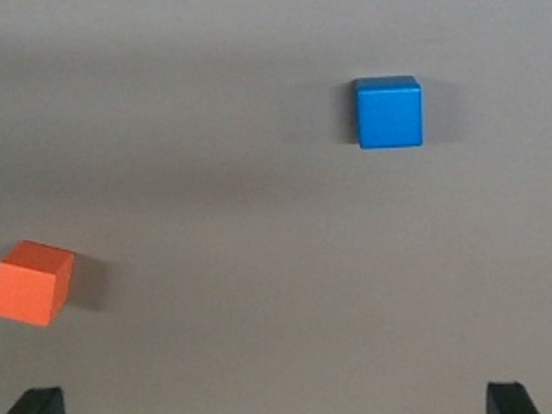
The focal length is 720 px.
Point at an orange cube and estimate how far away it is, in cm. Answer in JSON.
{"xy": [34, 272], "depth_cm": 59.5}
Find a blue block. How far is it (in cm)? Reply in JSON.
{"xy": [386, 100], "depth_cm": 55.7}
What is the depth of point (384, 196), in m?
0.627
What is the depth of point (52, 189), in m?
0.626
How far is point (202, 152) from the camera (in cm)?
61.8
